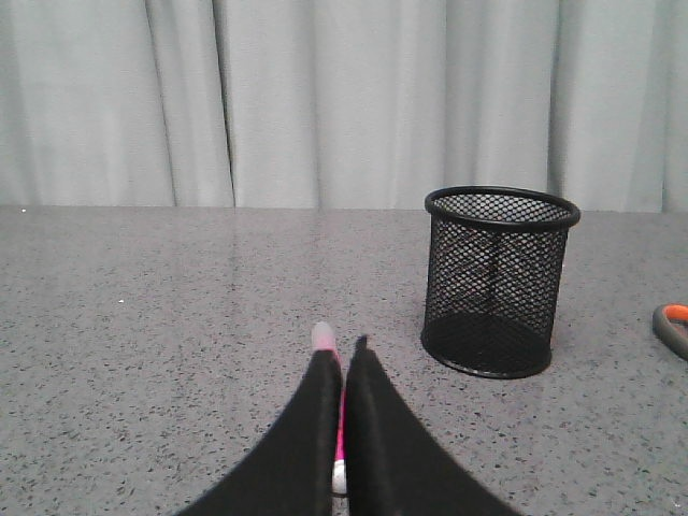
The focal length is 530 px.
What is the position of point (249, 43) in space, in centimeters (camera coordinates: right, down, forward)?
(-10.6, -21.6, 59.6)

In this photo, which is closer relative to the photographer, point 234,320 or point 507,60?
point 234,320

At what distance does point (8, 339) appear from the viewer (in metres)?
0.35

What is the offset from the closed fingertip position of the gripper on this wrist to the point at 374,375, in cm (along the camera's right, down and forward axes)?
(0.6, -0.7, -1.8)

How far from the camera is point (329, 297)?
0.42 meters

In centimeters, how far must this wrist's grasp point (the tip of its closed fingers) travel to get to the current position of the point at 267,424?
17.0

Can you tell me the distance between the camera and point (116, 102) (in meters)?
0.61

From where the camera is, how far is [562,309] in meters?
0.41

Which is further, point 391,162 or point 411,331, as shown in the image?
point 391,162

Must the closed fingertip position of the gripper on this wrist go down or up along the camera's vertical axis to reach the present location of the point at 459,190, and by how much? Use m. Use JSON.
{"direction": "up", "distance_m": 0.064}

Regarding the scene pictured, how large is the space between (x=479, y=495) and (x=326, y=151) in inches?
24.82

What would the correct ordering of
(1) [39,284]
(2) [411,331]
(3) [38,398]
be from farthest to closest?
1. (1) [39,284]
2. (2) [411,331]
3. (3) [38,398]

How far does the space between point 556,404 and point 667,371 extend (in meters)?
0.09

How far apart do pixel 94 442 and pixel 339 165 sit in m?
0.48

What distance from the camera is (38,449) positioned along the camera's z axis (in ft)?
0.82

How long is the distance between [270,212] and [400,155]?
0.570 feet

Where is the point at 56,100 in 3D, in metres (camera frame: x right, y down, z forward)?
(-0.337, -0.159, 0.625)

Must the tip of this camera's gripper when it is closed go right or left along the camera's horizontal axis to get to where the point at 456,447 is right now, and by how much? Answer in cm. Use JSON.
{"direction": "right", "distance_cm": 5.4}

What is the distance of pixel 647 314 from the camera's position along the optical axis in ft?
1.31

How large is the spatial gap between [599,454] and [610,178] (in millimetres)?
505

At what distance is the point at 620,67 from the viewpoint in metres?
0.63

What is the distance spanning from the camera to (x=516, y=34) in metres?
0.62

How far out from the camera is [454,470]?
7.2 cm

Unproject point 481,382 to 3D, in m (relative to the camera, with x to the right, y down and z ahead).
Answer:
(0.079, 0.084, 0.308)

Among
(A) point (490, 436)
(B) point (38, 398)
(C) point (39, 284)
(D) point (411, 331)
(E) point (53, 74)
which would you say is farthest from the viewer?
(E) point (53, 74)

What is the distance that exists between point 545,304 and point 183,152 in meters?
0.48

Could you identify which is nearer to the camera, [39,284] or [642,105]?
[39,284]
